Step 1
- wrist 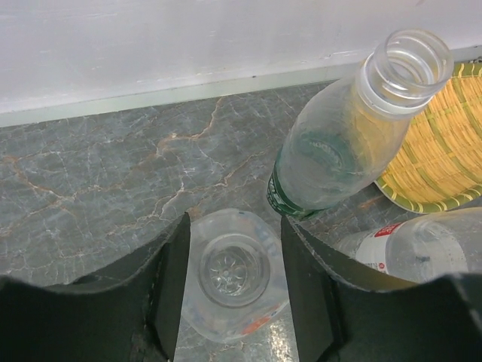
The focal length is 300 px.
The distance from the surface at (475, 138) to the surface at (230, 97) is thirty centimetres.
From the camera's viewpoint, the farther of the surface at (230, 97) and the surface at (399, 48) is the surface at (230, 97).
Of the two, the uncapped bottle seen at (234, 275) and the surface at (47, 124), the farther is the surface at (47, 124).
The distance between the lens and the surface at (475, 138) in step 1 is thirty-five centimetres.
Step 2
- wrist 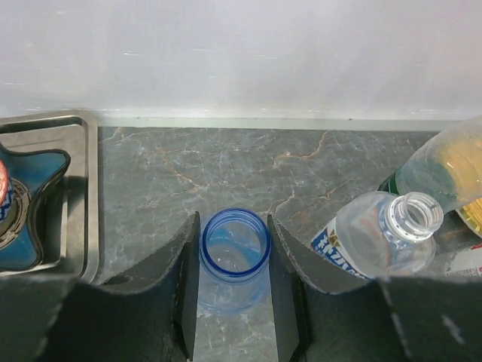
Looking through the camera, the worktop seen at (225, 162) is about forty-one centimetres away.
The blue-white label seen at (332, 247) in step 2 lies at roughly twenty-four centimetres from the camera.
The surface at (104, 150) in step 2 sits forty-one centimetres from the camera.
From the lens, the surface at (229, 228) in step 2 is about fifteen centimetres away.
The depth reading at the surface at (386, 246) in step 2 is twenty-one centimetres.
